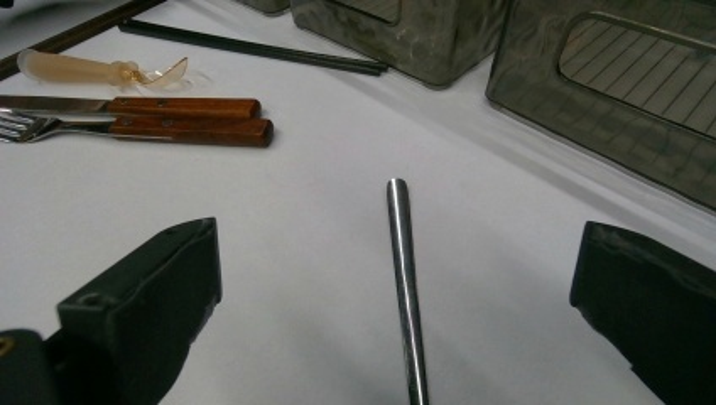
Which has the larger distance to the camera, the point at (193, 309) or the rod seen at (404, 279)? the rod seen at (404, 279)
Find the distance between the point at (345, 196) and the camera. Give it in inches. ~7.0 in
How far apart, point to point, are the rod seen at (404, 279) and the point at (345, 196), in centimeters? ~5.1 cm
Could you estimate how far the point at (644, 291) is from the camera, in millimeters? ~69 mm
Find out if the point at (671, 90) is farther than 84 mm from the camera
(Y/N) Y
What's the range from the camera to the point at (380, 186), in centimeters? ~17.9 cm
